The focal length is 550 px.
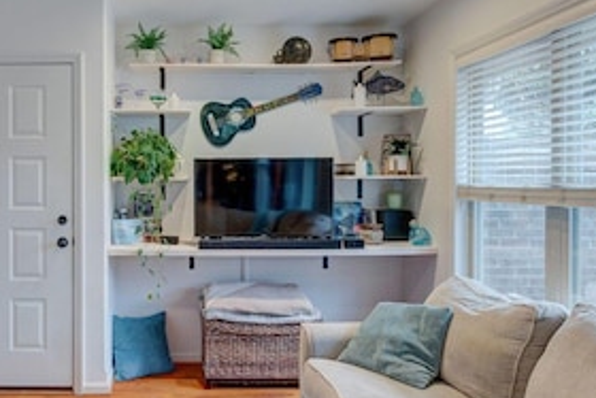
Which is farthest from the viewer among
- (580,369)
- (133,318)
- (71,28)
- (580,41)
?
(133,318)

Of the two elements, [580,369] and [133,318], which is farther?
[133,318]

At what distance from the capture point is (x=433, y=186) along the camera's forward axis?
12.6ft

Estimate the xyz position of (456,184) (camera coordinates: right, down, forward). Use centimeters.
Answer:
(89, -9, 354)

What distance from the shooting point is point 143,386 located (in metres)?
3.37

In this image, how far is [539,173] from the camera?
2859mm

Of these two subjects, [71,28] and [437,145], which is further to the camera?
[437,145]

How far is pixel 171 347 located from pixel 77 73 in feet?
6.59

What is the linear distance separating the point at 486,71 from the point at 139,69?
216 cm

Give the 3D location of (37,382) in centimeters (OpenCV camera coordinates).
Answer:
(-162, 113, 315)

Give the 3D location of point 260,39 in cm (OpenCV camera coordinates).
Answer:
(-31, -116, 401)

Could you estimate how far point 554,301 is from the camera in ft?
9.31

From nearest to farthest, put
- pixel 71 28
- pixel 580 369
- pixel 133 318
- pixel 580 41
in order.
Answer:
pixel 580 369 < pixel 580 41 < pixel 71 28 < pixel 133 318

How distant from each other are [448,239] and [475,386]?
4.42ft

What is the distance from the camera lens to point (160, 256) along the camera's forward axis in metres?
3.58

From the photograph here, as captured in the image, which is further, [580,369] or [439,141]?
[439,141]

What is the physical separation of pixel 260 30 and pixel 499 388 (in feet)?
9.15

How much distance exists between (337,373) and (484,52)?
190 centimetres

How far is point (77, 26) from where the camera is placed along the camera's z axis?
3137 millimetres

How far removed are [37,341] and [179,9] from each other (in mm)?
2334

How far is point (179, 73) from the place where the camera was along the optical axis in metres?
3.85

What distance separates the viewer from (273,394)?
3.41m

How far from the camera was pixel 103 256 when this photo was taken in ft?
10.6
